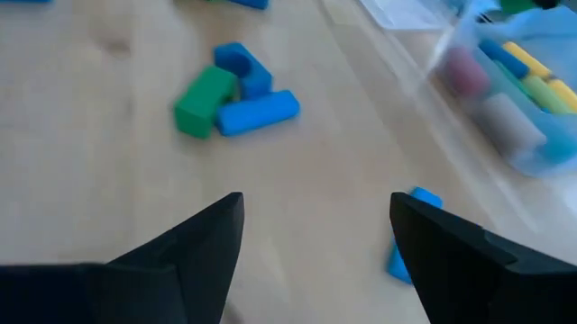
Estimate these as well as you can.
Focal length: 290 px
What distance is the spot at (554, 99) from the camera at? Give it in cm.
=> 31.3
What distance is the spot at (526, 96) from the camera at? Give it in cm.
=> 27.7
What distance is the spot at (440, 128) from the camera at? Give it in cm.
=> 31.2
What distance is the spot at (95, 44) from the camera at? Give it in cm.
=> 30.0
